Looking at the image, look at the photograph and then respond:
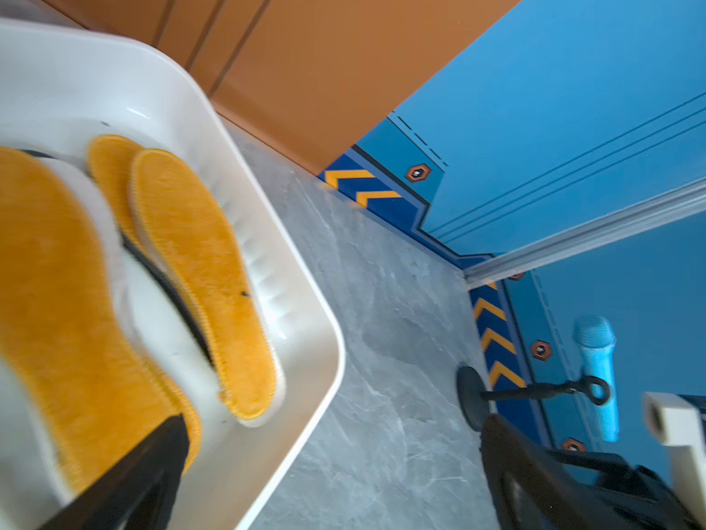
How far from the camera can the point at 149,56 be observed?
26.5cm

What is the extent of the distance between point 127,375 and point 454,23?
1.463 ft

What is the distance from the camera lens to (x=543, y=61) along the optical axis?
0.40 m

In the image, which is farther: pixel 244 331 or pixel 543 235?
pixel 543 235

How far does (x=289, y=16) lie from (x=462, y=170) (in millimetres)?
367

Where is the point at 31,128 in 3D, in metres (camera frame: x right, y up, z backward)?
(-0.268, 0.107, -0.238)

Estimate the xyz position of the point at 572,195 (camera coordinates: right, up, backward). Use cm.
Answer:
(44.6, 13.3, -64.9)

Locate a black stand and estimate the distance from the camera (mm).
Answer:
(472, 398), 621 mm

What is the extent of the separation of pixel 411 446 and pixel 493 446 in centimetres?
41.4

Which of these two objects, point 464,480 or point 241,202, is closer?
point 241,202

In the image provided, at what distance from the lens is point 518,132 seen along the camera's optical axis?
499mm

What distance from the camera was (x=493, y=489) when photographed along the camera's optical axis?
96 mm

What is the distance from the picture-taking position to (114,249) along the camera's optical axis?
22.2 cm

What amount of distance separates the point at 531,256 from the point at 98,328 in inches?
34.70

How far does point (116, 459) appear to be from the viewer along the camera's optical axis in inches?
7.04

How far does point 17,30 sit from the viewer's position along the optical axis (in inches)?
7.55

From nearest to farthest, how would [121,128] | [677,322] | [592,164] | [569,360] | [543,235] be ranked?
[121,128]
[592,164]
[677,322]
[569,360]
[543,235]

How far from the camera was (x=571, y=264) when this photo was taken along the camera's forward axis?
77.5cm
